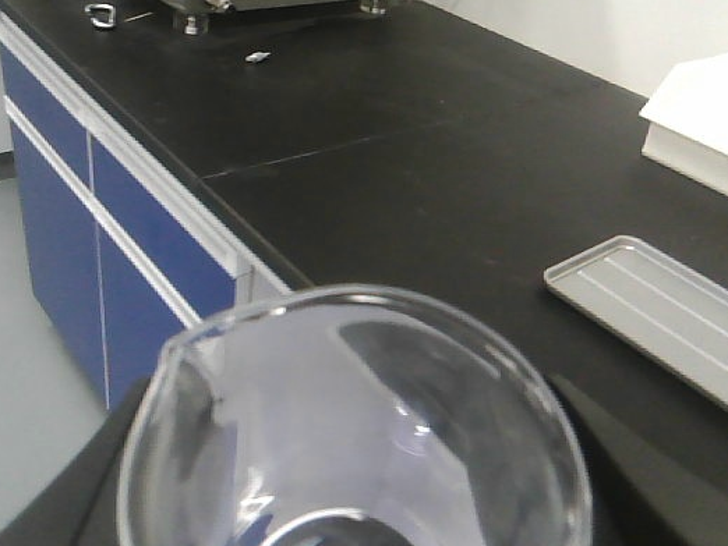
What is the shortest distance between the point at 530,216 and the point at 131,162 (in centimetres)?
50.2

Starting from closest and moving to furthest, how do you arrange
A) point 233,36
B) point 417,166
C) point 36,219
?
point 417,166, point 233,36, point 36,219

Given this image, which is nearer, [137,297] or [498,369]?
[498,369]

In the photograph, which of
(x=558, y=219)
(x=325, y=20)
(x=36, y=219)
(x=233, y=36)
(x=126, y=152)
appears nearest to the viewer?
(x=558, y=219)

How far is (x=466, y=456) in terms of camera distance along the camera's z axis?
111 mm

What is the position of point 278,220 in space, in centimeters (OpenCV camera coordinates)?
(-8.3, -5.1, 66.7)

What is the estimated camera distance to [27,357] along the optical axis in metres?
1.50

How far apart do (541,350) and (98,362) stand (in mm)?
932

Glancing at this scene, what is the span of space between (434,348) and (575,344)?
492 mm

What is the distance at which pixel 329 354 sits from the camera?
11.4 cm

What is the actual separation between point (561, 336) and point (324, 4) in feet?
2.94

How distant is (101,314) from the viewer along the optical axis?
3.797 ft

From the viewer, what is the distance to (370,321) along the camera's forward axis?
11.3 centimetres

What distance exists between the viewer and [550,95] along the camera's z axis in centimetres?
106.0

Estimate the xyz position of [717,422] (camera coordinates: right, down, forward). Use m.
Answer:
(0.261, 0.110, 0.528)

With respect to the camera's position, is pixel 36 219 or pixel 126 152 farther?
pixel 36 219

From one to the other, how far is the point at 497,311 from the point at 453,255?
0.275 ft

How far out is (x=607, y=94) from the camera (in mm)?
1103

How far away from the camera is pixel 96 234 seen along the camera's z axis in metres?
1.07

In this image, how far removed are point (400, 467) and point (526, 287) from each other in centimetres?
53.3

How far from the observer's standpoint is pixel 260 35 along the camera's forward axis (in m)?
1.10

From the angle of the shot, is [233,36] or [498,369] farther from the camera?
[233,36]

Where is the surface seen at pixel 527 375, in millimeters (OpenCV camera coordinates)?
(25, 16, 107)
